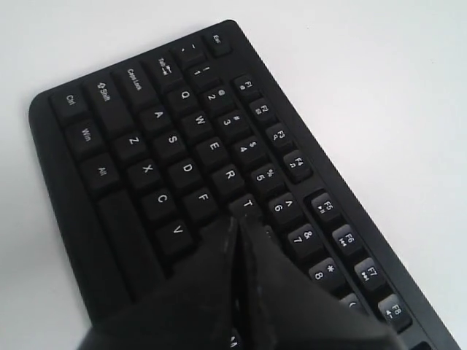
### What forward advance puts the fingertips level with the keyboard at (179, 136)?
92 millimeters.

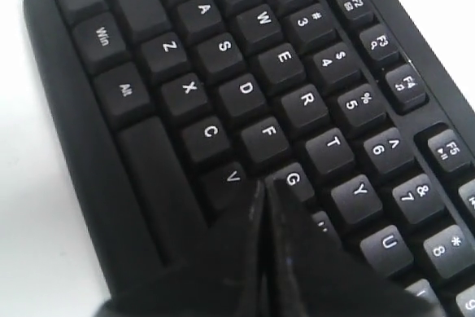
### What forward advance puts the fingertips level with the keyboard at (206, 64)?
49 millimeters.

